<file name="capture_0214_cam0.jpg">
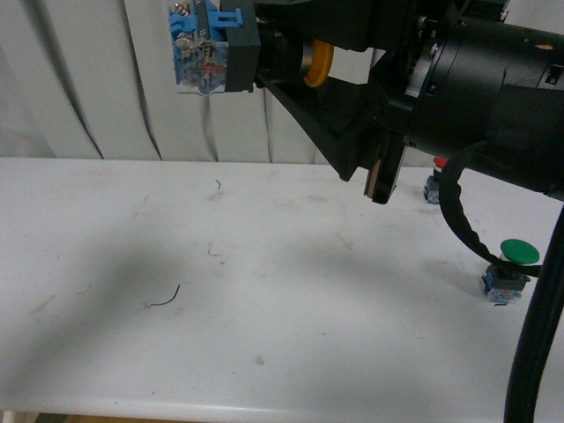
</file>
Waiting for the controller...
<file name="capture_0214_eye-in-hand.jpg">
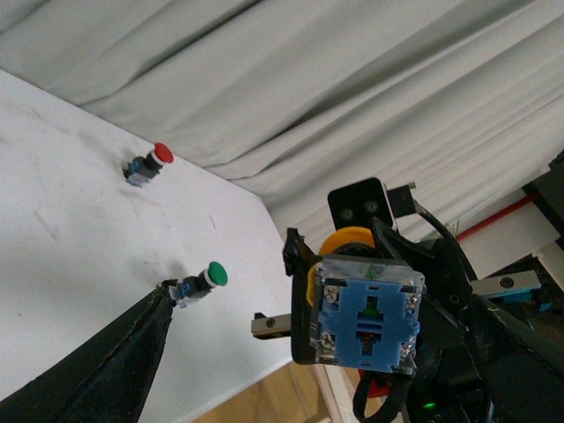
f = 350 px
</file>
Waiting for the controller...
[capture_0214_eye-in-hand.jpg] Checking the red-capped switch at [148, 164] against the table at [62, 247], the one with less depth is the table.
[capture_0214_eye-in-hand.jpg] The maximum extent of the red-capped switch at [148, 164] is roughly 8.3 cm.
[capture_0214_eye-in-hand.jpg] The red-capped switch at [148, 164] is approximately 3.7 cm in width.
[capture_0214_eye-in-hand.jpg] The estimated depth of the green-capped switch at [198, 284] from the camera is 49.3 cm.
